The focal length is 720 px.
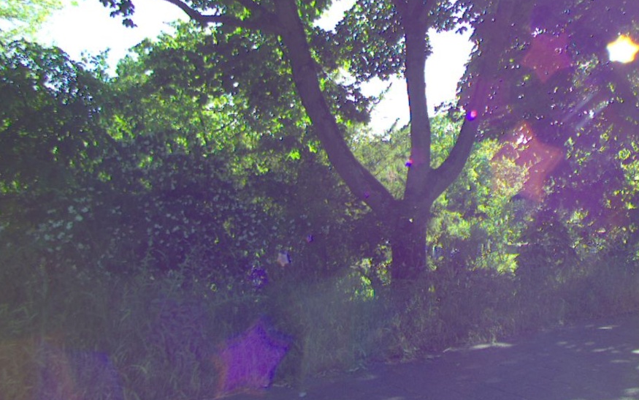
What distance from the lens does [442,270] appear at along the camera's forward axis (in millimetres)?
9016

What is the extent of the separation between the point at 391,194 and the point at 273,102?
4.41 meters

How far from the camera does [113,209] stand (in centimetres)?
786

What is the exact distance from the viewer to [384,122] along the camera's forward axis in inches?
676

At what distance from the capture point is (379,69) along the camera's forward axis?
14.2 metres

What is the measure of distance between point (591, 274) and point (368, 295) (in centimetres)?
361

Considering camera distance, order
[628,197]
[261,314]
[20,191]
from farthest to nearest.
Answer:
[628,197]
[20,191]
[261,314]

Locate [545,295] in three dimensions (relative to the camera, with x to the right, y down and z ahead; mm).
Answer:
(2580, 1041, 8205)

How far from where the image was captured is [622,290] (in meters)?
9.01

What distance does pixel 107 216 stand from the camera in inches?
313

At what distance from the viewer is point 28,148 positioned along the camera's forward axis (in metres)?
7.26

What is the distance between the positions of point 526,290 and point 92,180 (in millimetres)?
5007

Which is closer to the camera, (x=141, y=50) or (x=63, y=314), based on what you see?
(x=63, y=314)

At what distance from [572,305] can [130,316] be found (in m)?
5.13

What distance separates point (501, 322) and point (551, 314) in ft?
3.16

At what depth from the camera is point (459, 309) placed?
6.93 metres

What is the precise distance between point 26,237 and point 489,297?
468 centimetres

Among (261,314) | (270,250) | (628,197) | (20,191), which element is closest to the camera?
(261,314)

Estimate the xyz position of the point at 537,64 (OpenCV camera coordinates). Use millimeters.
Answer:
(3665, -2184, 12091)

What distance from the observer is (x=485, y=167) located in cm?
5958

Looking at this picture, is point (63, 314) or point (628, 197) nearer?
point (63, 314)

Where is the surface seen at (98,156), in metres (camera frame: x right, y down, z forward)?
(-2.29, -0.44, 7.57)

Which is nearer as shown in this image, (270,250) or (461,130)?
(270,250)
